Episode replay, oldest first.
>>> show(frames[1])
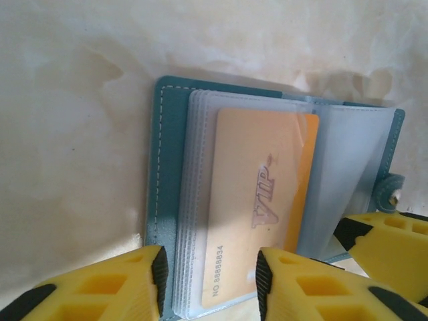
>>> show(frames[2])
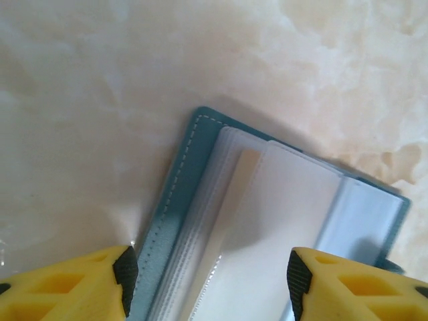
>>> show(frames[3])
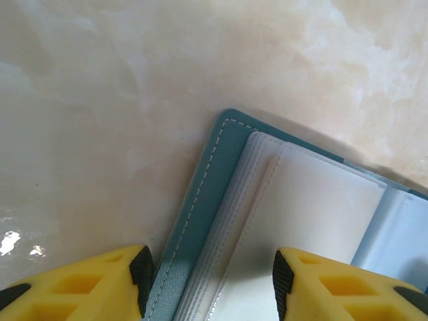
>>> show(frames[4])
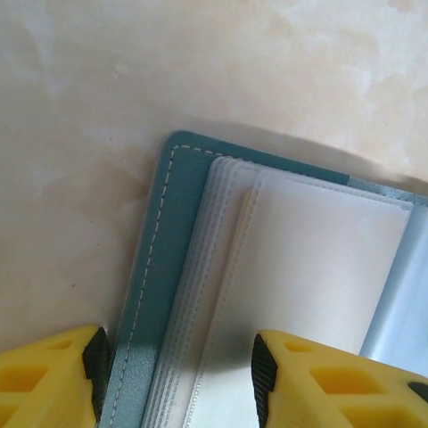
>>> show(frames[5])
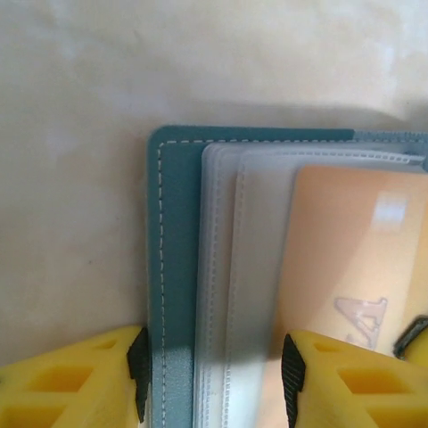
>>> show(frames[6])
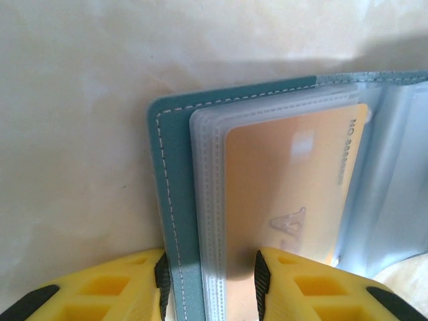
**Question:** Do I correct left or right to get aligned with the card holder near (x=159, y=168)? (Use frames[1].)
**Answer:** left

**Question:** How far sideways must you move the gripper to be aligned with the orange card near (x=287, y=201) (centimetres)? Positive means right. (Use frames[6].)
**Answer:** 2.5

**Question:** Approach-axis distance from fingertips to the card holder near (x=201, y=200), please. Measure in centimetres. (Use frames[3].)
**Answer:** 0.8

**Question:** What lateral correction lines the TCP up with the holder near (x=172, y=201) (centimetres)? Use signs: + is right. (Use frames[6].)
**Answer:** -1.2

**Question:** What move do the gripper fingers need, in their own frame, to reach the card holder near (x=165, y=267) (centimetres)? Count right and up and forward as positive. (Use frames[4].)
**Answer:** (-0.4, 2.1, 0.5)

